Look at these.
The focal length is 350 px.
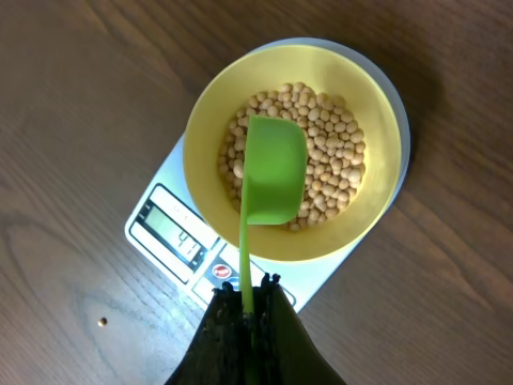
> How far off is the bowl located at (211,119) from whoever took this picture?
21.6 centimetres
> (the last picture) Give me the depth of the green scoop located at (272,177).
12.3 centimetres
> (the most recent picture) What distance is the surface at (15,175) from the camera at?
33.2 centimetres
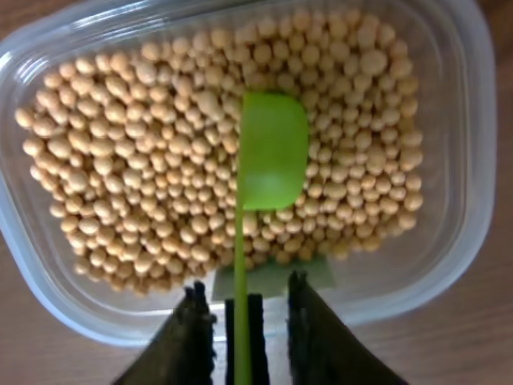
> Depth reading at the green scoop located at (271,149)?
11.8 centimetres
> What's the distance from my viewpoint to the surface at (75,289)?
12.9 centimetres
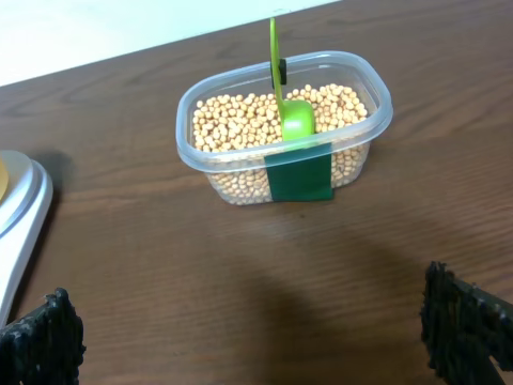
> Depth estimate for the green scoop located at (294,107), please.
27.8 centimetres
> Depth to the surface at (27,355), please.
7.2 centimetres
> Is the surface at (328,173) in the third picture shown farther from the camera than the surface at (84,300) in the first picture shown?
Nope
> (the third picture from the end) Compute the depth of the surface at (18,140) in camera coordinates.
33.0 centimetres
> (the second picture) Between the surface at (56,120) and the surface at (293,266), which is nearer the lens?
The surface at (56,120)
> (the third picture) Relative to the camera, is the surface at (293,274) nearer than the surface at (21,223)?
Yep
